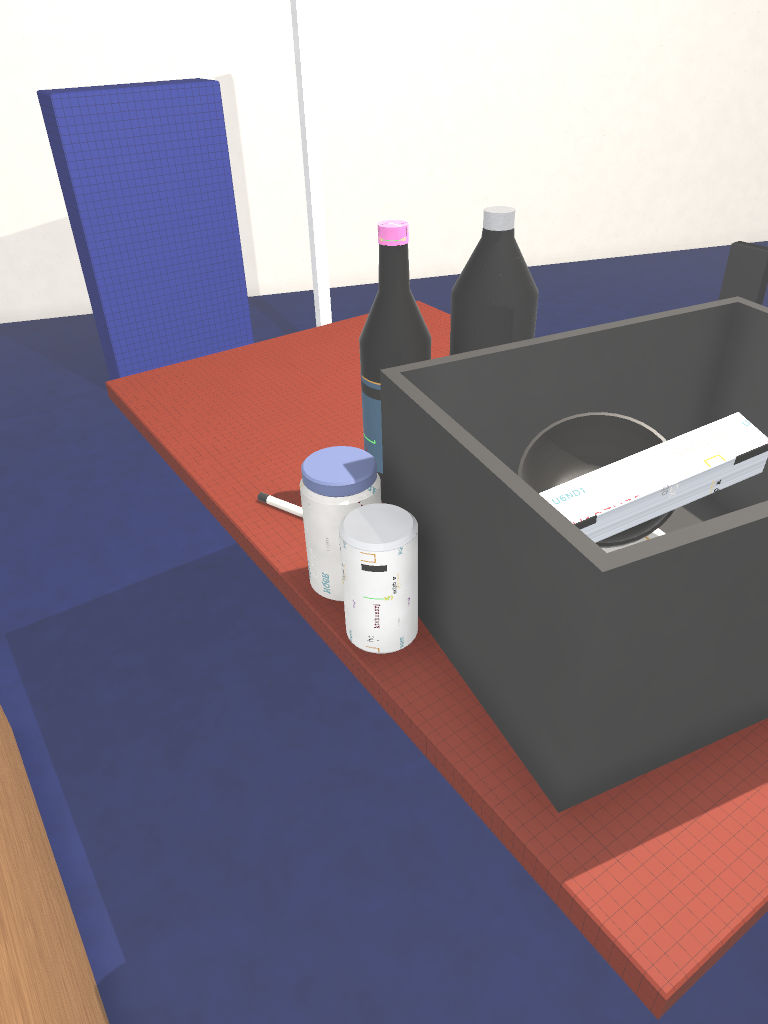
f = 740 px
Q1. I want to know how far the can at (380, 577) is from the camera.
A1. 60.1 centimeters

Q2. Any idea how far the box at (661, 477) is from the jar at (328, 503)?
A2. 27.3 centimeters

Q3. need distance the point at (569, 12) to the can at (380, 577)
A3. 334.9 centimeters

